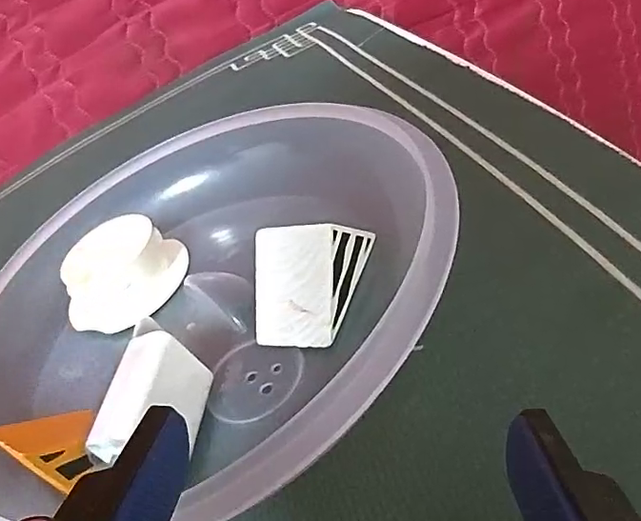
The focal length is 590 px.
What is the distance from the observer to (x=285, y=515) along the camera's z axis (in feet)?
0.515

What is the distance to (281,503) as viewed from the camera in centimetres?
16.1

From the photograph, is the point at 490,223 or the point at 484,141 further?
the point at 484,141

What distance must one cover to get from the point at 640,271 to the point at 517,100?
13.3 cm

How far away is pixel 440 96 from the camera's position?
12.07 inches

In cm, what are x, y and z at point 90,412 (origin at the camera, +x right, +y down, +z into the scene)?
(-7.9, 5.2, 18.5)

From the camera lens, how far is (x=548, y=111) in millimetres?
259

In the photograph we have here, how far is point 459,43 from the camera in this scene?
1.851 ft

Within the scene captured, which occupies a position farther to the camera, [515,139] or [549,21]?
[549,21]

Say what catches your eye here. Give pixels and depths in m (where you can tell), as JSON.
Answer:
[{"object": "orange triangle", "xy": [42, 443], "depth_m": 0.166}, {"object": "striped white prism", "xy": [308, 298], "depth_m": 0.202}, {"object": "white block", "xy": [146, 393]}]

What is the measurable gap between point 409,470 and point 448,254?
62 mm

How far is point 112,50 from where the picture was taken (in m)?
0.498

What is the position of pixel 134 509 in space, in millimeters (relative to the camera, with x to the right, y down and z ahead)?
(-31, 40, 87)

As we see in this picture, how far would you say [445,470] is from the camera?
150mm

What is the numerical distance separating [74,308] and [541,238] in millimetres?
208

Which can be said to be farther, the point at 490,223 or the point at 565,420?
the point at 490,223

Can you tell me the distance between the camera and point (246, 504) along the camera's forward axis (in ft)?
0.410

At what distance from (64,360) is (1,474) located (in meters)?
0.077
